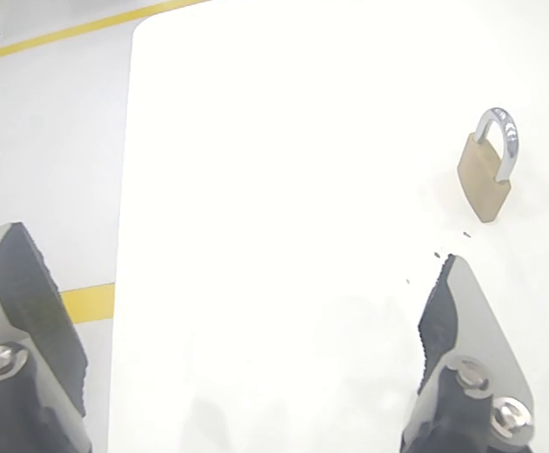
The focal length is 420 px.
Depth reading at the point at (202, 437)?
A: 0.14 m
B: 0.09 m
C: 0.21 m
D: 0.33 m
C
Depth order question: does the padlock at (485, 173) come after the point at (10, 327) going away from the camera?
A: Yes
B: No
A
distance from camera to the point at (480, 49)?
A: 0.58 m
B: 0.35 m
B
Please report the distance between the lens and the point at (10, 117).
A: 2.66 m
B: 1.63 m
C: 4.34 m
B
Nearer to camera: the point at (86, 289), or the point at (425, 119)?
A: the point at (86, 289)
B: the point at (425, 119)
B
How far is the point at (309, 231) from where the picture was taken?
A: 0.16 m
B: 0.28 m
C: 0.85 m
D: 0.48 m
B
